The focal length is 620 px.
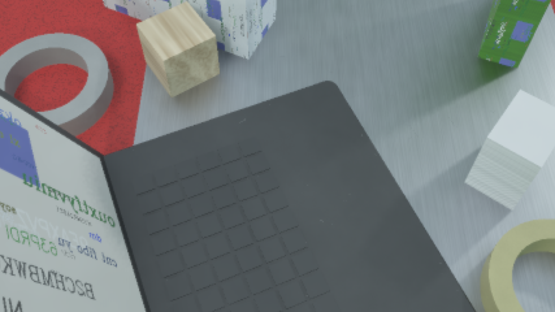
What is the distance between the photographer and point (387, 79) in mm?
590

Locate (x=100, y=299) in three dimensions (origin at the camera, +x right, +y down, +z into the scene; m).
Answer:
(-0.113, 0.091, 0.402)

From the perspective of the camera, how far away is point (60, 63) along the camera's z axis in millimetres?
600

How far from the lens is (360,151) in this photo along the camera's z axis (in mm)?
534

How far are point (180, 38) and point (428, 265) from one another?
28.3 centimetres

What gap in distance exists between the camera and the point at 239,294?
1.530 ft

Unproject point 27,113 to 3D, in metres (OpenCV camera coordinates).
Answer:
(-0.179, -0.031, 0.441)

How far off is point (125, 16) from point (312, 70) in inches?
8.11

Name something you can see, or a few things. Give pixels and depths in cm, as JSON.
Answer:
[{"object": "cube", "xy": [180, 48], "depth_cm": 54.1}, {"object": "laptop", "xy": [183, 281], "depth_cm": 47.1}]

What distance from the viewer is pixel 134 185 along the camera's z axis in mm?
514

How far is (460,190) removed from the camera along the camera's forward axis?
1.733 feet

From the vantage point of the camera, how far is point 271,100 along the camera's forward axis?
0.56 m

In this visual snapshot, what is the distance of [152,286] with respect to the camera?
470mm
